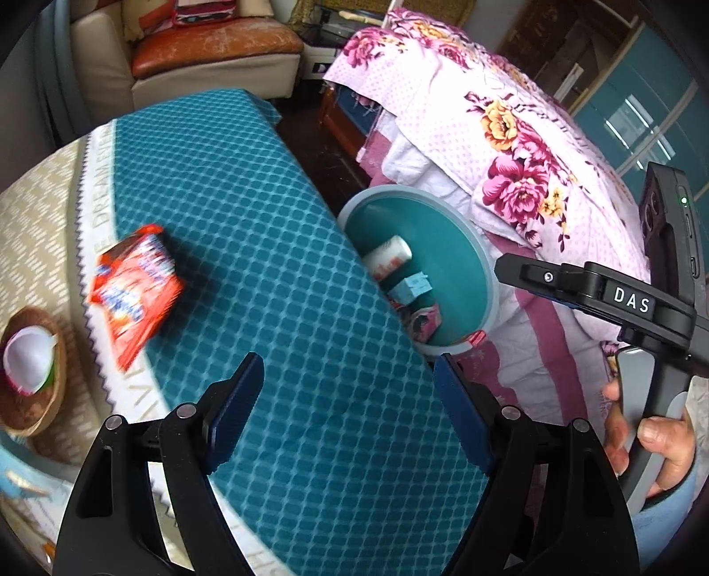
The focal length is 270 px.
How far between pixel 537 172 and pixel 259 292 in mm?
423

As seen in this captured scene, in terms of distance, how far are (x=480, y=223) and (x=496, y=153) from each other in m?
0.122

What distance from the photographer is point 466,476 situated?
0.553 feet

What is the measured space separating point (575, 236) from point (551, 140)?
9.35 inches

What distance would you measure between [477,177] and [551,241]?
0.537 feet

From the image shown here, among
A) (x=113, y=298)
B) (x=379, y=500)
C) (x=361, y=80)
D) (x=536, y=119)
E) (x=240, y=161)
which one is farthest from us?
(x=361, y=80)

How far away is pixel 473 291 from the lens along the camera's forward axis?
0.375 metres

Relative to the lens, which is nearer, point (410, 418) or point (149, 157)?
point (410, 418)

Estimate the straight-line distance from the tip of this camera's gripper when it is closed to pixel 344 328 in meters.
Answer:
0.064

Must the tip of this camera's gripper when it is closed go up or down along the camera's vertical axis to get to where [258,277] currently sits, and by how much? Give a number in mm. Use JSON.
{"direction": "up", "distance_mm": 43}

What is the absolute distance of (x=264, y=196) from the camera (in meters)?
0.224

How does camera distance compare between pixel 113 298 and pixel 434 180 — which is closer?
pixel 113 298

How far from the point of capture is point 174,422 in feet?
0.207

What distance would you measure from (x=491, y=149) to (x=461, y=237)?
16.4 cm

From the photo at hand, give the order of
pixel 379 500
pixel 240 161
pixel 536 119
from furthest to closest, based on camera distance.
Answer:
pixel 536 119
pixel 240 161
pixel 379 500

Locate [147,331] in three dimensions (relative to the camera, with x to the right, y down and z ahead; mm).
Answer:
(-113, 24, 124)

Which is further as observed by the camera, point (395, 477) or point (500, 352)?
point (500, 352)

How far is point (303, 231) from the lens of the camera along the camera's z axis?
0.715 feet

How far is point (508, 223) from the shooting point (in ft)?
1.203

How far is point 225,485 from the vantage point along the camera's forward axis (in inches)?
4.97

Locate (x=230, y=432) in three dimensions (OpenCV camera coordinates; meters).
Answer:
(-0.038, 0.048, 0.075)

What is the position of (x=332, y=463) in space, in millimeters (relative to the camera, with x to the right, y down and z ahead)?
(-9, 115, 153)

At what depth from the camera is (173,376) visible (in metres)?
0.146

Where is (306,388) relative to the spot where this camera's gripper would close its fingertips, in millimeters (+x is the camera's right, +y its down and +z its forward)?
(-26, 31, 39)

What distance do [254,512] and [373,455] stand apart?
0.301ft

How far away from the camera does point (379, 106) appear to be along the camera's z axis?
20.32 inches

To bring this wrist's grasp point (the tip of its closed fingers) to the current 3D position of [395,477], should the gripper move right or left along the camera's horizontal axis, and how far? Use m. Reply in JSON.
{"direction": "right", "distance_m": 0.035}
